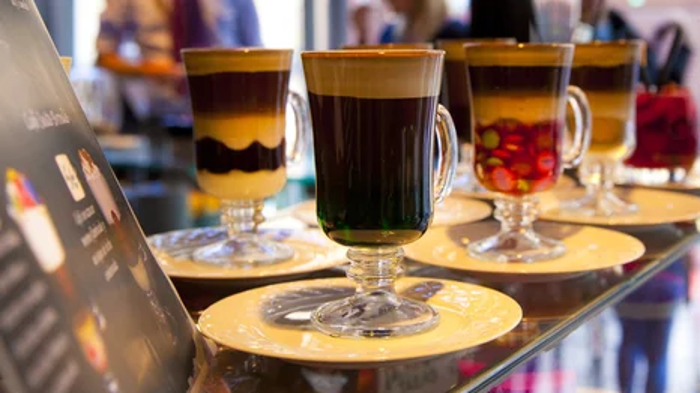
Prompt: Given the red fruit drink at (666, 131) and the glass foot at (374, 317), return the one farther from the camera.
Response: the red fruit drink

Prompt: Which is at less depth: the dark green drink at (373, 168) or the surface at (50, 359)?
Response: the surface at (50, 359)

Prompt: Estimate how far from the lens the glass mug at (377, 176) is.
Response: around 79 cm

